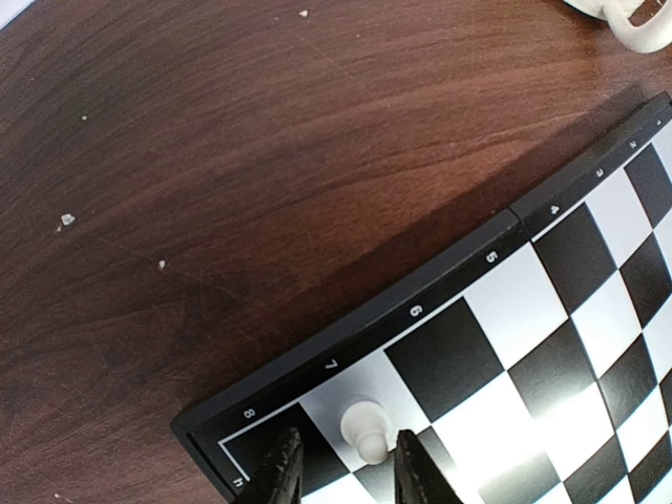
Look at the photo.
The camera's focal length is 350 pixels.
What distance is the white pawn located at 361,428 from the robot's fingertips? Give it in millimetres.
8 millimetres
